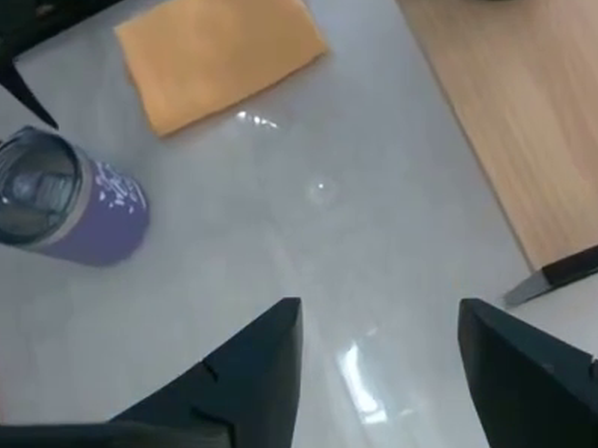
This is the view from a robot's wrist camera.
**Is pixel (194, 341) located more distant from the camera compared to pixel (402, 2)?**
yes

**Camera-to-pixel (58, 8) range in cm? A rough figure will do.**
60 cm

**I'd like the distance from the camera to pixel (29, 234). Give it in cm. A rough figure will do.**
42 cm

**I want to know how far pixel (153, 153) is from the camera. Give it in cm. A rough figure will do.**
53 cm

**Pixel (292, 42) is how far from the camera in cm? A rough figure will do.**
49 cm

